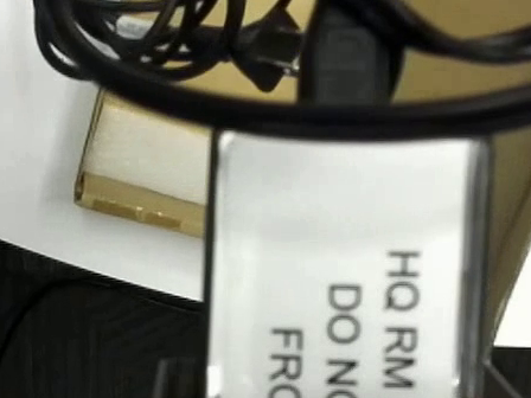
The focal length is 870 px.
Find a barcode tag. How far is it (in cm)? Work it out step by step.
Position in the image: (345, 229)
Endpoints: (208, 363), (478, 372)
Size in the image = √((478 - 208)² + (372 - 363)²) = 270 px
True size ≈ 4.3 cm
Distance from the camera = focal length × true size / size in the image = 870 × 4.3 / 270 = 13.9 cm
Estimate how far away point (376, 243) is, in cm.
14.0
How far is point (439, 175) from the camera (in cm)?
13.9
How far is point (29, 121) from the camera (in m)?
0.48
